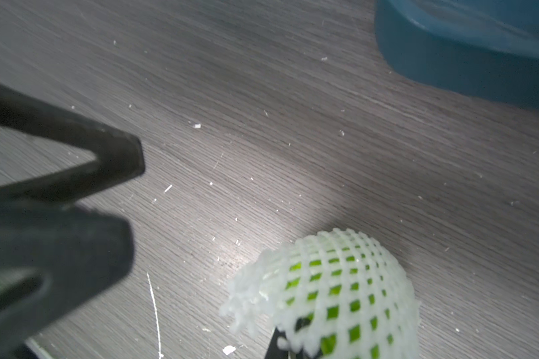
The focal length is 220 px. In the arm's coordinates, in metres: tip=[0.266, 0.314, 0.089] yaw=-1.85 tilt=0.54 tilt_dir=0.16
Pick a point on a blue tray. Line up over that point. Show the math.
Blue tray: at (536, 54)
Where the gripper would land: (299, 328)
Offset right in the image ≈ 0.089 m
Offset up in the image ≈ 0.101 m
Image right, in the arm's axes = (cos(yaw), sin(yaw)) = (cos(-1.85), sin(-1.85)) = (-0.276, -0.961)
Image up, in the arm's axes = (-sin(yaw), cos(yaw)) = (0.961, -0.276)
Move = offset right * image right + offset up * image up = 0.089 * (-0.276, -0.961) + 0.101 * (0.961, -0.276) = (0.072, -0.113) m
Target = tip + move = (0.266, 0.314) + (0.072, -0.113) = (0.338, 0.201) m
Length of the move = sqrt(0.072^2 + (-0.113)^2) = 0.134 m
Lined up already (within 0.02 m)? 0.134 >= 0.02, so no
